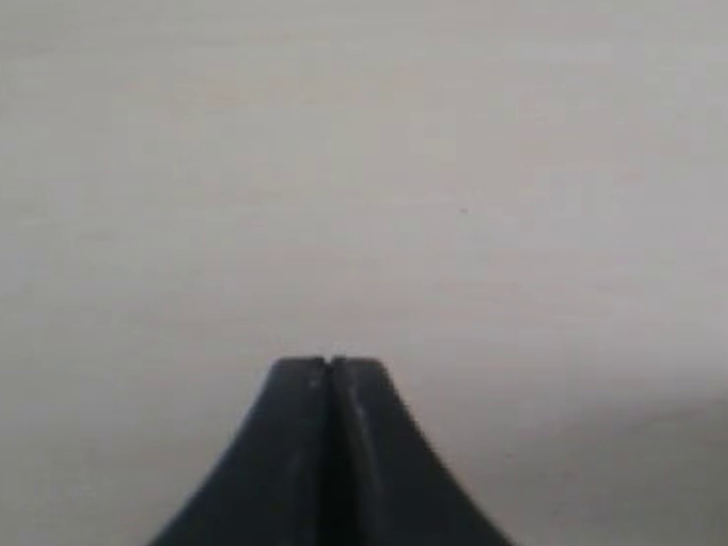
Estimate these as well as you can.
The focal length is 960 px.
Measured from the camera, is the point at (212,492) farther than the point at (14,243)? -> no
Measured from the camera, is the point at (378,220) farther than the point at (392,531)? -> yes
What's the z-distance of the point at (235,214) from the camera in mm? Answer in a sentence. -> The point at (235,214) appears at a camera distance of 490 mm.
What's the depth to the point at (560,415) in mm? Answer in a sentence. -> The depth of the point at (560,415) is 433 mm.
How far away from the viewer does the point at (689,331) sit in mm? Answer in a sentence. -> The distance from the camera to the point at (689,331) is 455 mm.
